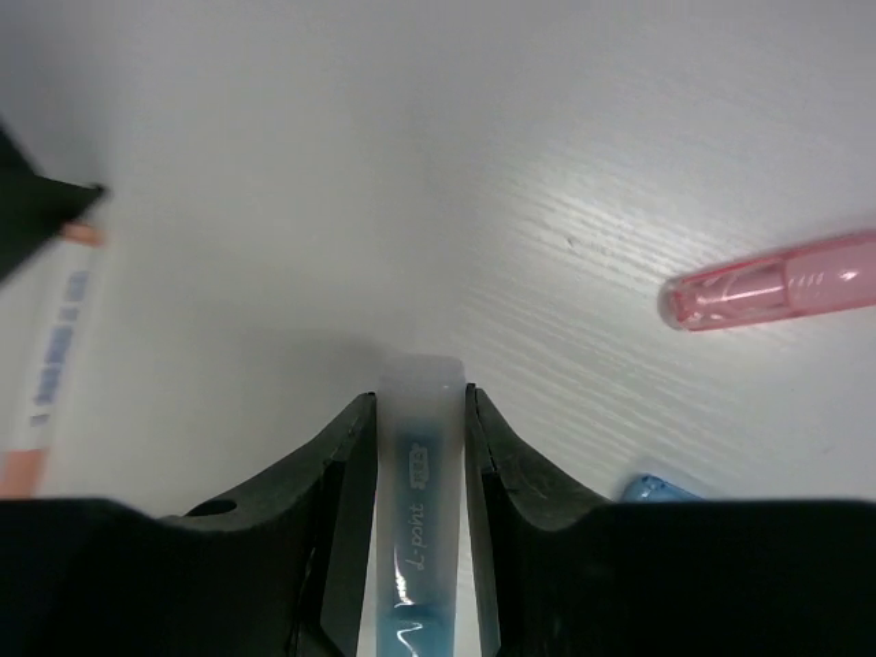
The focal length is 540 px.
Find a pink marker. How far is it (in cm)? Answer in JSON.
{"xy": [823, 277], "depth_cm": 19.9}
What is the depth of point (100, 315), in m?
0.22
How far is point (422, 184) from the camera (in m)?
0.21
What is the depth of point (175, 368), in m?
0.22
